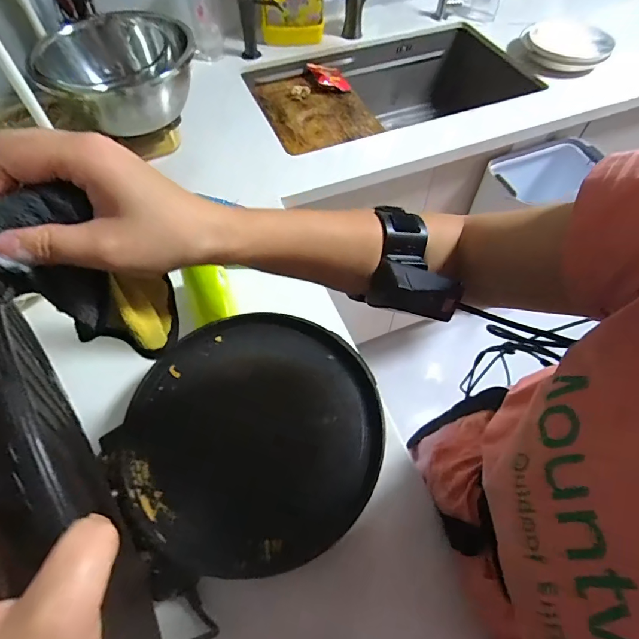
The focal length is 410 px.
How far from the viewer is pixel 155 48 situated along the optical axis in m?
0.690

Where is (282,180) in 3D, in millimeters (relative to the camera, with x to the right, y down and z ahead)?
(-75, -281, 830)

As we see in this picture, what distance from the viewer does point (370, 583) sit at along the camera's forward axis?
0.486 metres

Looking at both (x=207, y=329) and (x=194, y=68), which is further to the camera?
(x=194, y=68)

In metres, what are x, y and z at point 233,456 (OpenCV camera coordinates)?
(-0.097, 0.154, 0.466)

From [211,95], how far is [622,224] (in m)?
0.901

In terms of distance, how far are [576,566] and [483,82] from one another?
1.302 m

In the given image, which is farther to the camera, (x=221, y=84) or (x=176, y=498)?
(x=221, y=84)

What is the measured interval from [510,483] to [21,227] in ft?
1.064

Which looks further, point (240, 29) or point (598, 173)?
point (240, 29)

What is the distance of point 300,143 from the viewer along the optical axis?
2.855 ft

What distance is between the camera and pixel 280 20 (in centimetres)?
92.1

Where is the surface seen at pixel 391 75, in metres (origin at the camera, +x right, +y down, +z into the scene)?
(0.195, -0.661, 1.101)

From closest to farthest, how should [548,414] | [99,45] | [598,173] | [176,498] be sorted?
[598,173] < [548,414] < [176,498] < [99,45]

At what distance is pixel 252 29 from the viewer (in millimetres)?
939

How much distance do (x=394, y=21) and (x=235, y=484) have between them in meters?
1.203

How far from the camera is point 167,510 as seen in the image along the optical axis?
42.2 centimetres

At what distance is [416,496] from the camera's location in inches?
19.77

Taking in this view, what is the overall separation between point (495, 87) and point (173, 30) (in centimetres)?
94.0

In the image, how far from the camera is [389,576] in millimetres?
485

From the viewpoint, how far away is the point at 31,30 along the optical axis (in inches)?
26.95

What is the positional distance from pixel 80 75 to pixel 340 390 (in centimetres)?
67.5

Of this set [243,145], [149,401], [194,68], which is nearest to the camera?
[149,401]
